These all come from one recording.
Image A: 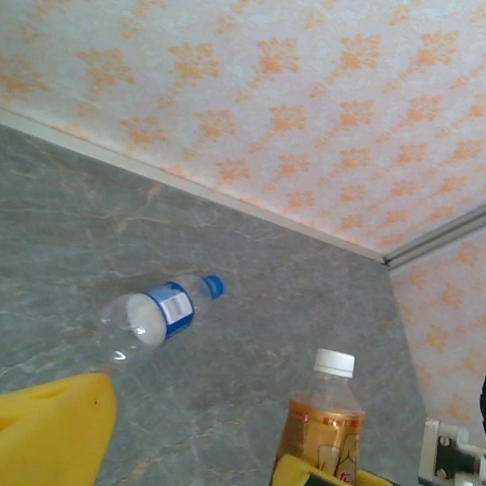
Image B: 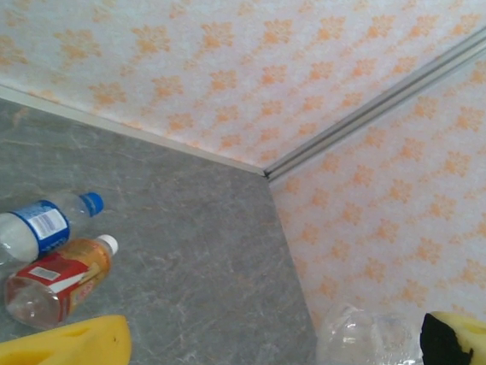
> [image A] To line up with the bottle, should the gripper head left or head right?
right
